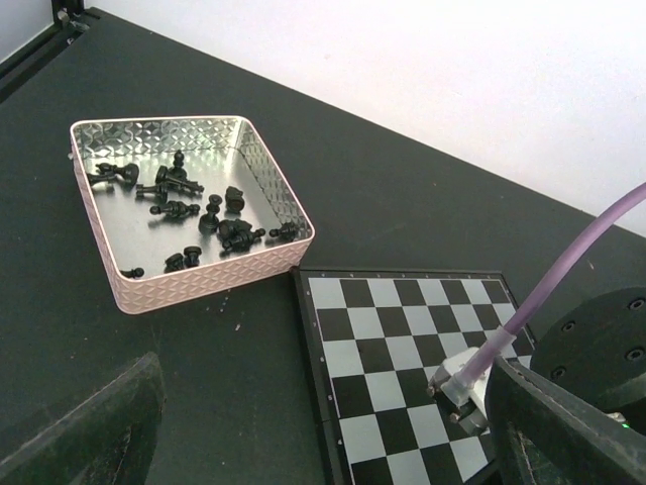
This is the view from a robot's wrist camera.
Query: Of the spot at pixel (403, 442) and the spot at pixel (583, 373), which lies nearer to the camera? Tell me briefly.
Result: The spot at pixel (583, 373), I think.
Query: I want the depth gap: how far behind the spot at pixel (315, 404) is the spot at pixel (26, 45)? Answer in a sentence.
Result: The spot at pixel (26, 45) is 175 mm farther back.
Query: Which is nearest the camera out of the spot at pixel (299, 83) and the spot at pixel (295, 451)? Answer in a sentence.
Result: The spot at pixel (295, 451) is the nearer one.
